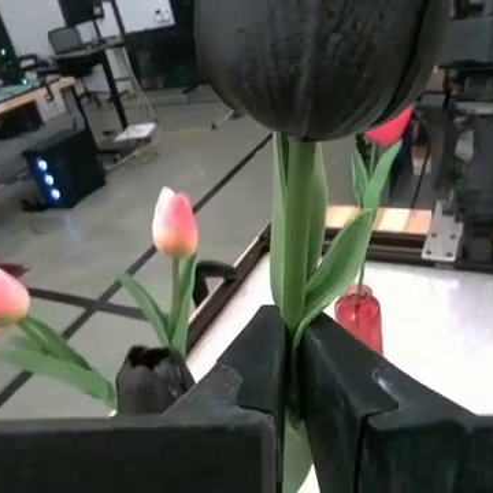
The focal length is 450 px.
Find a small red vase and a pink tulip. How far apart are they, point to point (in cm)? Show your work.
Small red vase: at (356, 308), depth ≈ 48.3 cm
Pink tulip: at (177, 234), depth ≈ 29.8 cm
Gap across the image ≈ 18.1 cm
Depth gap = 48.3 - 29.8 = 18.5 cm
Total distance = √(gap across the image² + depth gap²) = √(18.1² + 18.5²) = 25.9 cm
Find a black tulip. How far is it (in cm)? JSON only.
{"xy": [317, 63], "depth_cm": 7.0}
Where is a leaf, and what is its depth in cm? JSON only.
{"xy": [158, 321], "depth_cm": 33.9}
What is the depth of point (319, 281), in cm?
9.9
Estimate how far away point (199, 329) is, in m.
0.668
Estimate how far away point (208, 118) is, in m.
4.639
